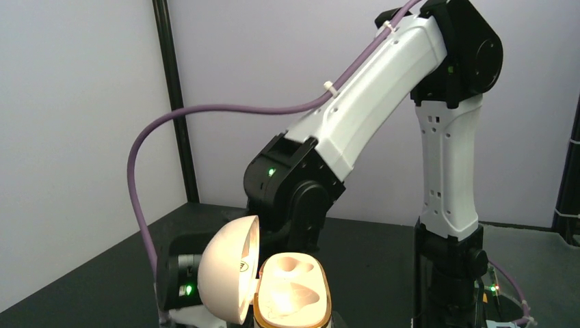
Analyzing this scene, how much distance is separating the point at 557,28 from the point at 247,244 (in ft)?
2.47

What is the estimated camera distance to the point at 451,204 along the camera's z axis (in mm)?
389

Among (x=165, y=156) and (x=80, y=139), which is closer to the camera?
(x=80, y=139)

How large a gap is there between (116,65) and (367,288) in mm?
775

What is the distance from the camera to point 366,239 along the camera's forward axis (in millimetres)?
693

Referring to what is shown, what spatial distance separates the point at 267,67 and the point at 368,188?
422 mm

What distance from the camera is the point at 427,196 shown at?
41.7 centimetres

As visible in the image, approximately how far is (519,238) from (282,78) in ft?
2.21

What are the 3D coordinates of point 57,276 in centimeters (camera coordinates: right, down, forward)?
(-51.1, 24.0, 64.1)

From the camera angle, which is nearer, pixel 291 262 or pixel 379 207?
pixel 291 262

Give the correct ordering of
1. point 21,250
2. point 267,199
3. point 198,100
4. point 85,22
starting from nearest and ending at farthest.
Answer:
point 267,199, point 21,250, point 85,22, point 198,100

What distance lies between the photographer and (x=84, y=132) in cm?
67.7

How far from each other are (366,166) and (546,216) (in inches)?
16.29

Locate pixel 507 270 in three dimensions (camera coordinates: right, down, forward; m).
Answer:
(0.405, 0.195, 0.554)

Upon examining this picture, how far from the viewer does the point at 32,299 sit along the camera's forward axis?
0.56 m

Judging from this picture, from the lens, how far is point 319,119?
0.867 ft

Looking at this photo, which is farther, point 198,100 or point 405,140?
point 198,100

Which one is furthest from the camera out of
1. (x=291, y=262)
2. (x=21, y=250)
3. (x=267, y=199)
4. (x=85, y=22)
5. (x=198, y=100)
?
(x=198, y=100)

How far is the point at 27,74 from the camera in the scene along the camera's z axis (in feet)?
1.87

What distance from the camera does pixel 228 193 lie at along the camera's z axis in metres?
0.96

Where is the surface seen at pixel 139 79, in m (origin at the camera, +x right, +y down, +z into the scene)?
(-0.418, -0.238, 0.809)

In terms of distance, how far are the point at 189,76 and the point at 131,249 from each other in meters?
0.51

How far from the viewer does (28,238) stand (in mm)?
587
